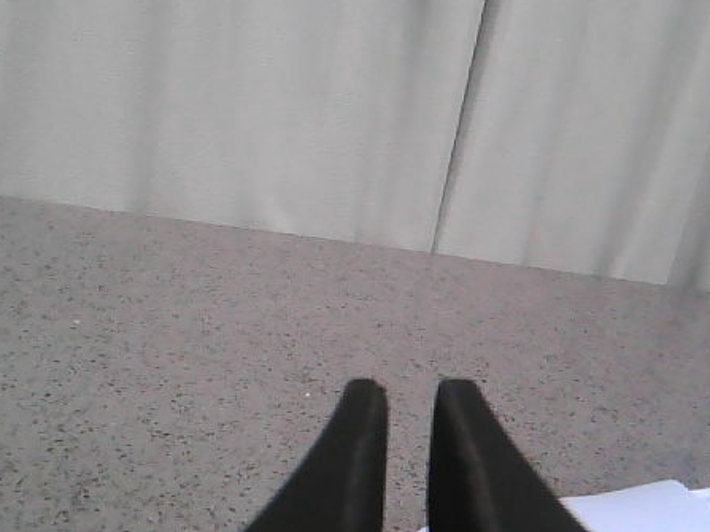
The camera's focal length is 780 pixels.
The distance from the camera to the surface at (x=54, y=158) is 593 millimetres.
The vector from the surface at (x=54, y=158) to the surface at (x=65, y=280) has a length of 138 millimetres.
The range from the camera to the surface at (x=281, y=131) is 629 millimetres.
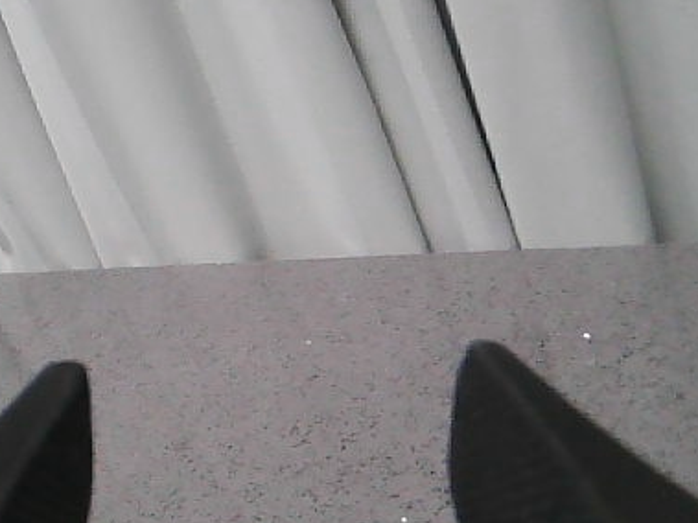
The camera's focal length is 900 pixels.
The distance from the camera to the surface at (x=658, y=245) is 648 millimetres.
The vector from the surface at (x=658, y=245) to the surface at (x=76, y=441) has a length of 598 millimetres.
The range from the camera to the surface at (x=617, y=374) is 541 millimetres.
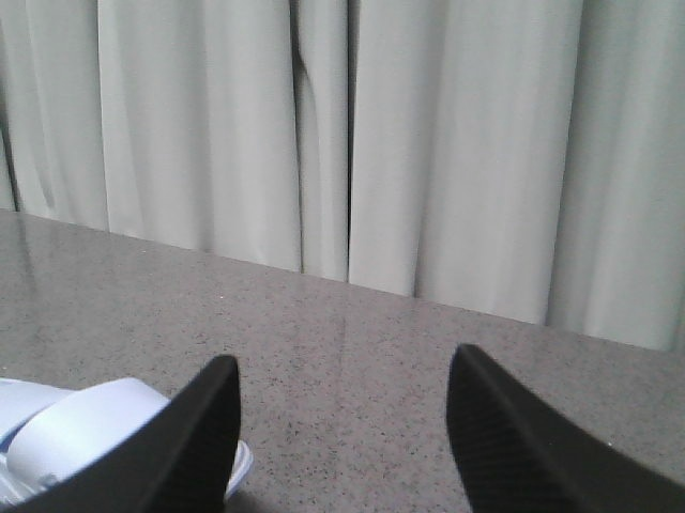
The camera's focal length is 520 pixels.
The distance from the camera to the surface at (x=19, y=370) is 511 millimetres.
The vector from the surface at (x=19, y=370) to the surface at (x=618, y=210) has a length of 643 millimetres.
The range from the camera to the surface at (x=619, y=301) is 616 millimetres.
